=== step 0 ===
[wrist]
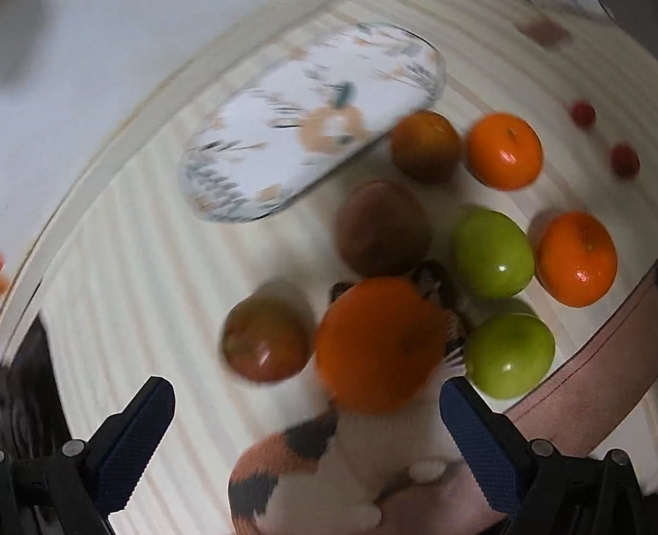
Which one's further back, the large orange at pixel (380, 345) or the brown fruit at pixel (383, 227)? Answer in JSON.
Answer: {"result": "brown fruit"}
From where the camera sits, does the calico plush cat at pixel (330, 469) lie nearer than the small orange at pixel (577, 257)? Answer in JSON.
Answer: {"result": false}
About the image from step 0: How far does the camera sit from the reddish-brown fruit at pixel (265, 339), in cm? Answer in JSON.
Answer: {"result_cm": 21.7}
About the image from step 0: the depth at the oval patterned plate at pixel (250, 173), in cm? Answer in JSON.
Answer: {"result_cm": 30.3}
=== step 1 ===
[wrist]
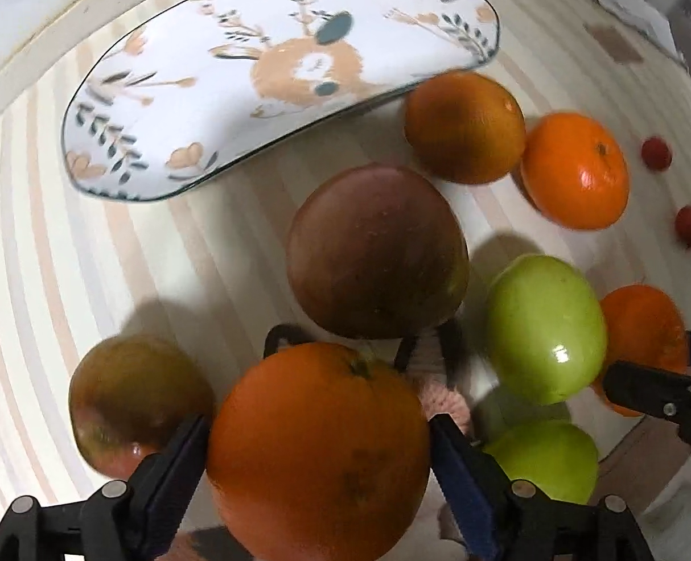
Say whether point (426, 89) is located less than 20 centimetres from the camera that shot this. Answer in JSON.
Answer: {"result": true}
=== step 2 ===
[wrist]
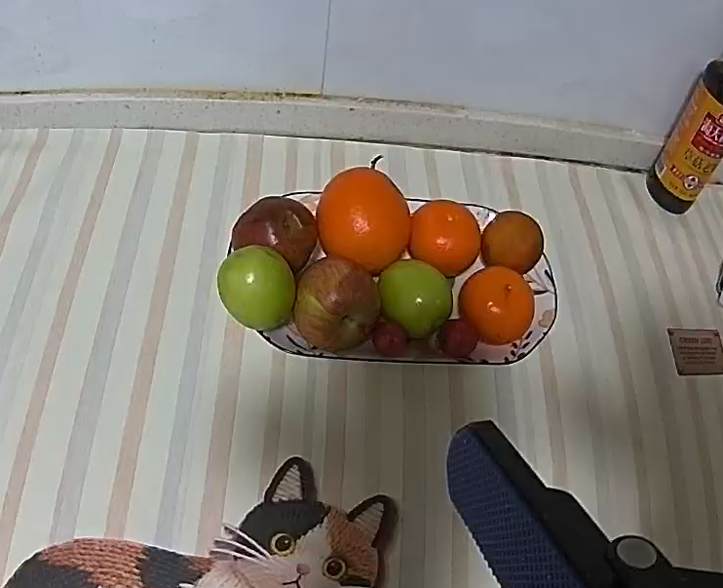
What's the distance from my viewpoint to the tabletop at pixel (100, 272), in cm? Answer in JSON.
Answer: {"result_cm": 47.0}
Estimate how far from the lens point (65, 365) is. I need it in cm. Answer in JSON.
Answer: {"result_cm": 42.0}
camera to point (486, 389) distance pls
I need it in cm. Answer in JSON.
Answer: {"result_cm": 47.2}
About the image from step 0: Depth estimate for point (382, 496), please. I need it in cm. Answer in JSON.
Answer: {"result_cm": 20.9}
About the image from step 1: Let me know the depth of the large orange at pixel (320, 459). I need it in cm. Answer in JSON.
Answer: {"result_cm": 8.5}
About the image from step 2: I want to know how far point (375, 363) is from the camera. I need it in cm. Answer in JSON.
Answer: {"result_cm": 46.9}
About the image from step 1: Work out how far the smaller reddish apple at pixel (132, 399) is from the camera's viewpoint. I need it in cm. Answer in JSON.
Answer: {"result_cm": 11.7}
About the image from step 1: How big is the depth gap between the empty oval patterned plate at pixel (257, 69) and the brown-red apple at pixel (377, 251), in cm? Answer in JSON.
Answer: {"result_cm": 6.7}
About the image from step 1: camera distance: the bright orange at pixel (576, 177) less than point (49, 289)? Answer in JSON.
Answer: {"result": true}
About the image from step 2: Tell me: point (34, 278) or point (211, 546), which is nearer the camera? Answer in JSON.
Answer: {"result": "point (211, 546)"}
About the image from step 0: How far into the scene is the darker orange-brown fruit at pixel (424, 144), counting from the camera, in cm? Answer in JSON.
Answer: {"result_cm": 21.2}
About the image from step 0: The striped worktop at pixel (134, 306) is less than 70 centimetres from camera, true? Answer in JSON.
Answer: {"result": true}
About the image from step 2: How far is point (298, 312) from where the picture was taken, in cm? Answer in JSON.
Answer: {"result_cm": 42.4}
